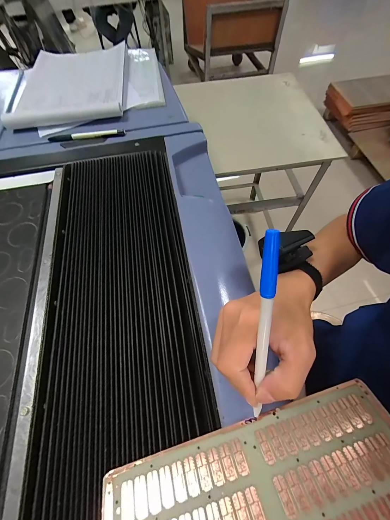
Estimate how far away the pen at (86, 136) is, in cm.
39.8
